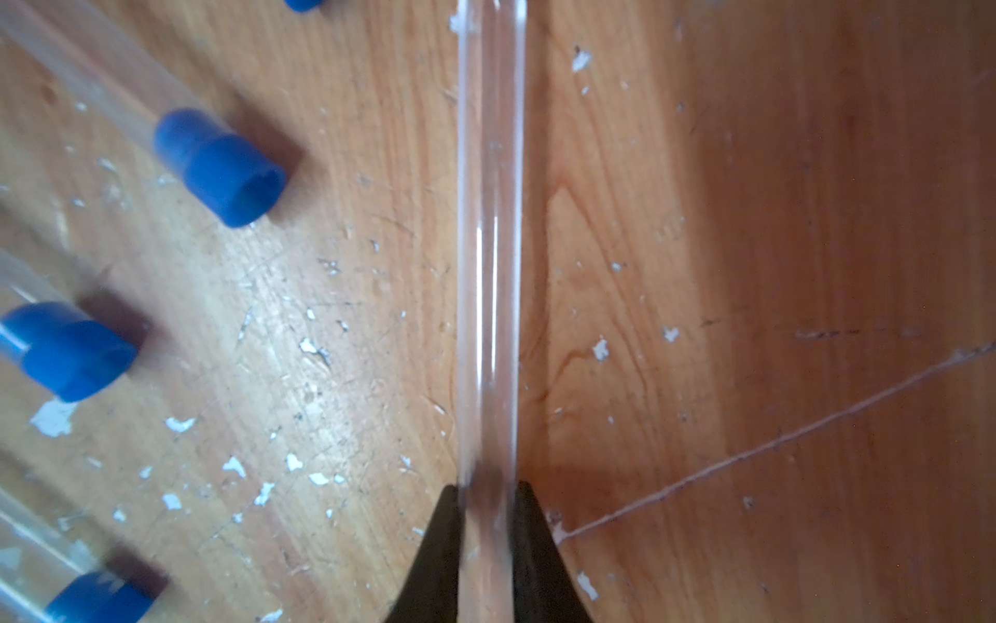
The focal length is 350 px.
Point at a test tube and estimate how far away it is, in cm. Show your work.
Location: (74, 55)
Opposite edges: (117, 125), (165, 69)
Size in the image = √((165 − 117)² + (125 − 69)²) = 74 px
Physical size ≈ 1.7 cm
Distance = focal length × physical size / size in the image = 350 × 1.7 / 74 = 8.0 cm
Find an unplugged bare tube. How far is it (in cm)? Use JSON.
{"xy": [493, 20], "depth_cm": 7.7}
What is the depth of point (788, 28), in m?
0.08
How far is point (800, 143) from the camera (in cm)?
8.4
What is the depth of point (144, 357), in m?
0.10
